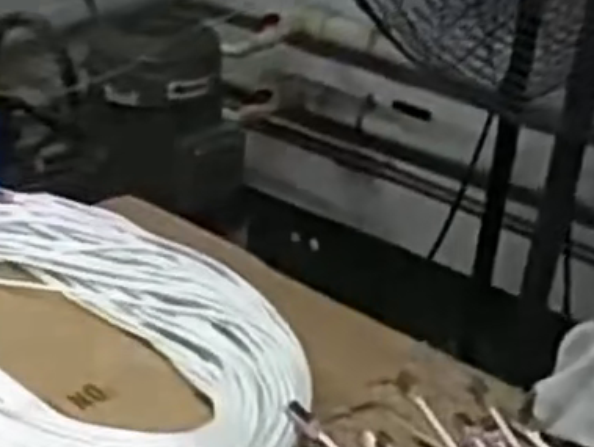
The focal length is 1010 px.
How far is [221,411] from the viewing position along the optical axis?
63.7 cm

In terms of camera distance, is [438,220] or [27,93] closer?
[27,93]

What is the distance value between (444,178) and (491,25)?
67.5 centimetres

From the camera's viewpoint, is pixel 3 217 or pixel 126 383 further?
pixel 3 217

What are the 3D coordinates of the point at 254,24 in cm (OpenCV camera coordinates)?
(-9.3, -43.1, 221.8)

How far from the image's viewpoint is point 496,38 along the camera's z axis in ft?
5.897

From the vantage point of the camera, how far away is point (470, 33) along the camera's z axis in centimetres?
176.8

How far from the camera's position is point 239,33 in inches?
87.11

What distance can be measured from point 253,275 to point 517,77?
1.094 meters

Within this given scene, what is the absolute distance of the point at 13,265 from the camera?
0.810 meters

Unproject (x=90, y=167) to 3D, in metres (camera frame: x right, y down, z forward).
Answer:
(-0.311, -0.085, 1.513)

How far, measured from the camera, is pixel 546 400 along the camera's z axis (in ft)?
2.167

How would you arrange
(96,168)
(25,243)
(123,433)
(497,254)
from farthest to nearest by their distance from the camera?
1. (497,254)
2. (96,168)
3. (25,243)
4. (123,433)

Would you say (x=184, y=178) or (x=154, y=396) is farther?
(x=184, y=178)

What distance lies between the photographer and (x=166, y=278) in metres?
0.764

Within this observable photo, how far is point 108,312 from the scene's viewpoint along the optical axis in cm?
75.4

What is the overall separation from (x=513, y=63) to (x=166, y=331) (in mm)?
1253

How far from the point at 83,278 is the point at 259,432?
235 mm

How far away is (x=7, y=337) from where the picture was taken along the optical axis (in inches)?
29.71

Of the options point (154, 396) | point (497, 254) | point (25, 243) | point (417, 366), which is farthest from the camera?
point (497, 254)

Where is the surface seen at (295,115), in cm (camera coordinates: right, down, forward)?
(-0.5, -26.6, 251.3)

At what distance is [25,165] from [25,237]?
92.3 cm

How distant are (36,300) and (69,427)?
0.651 ft
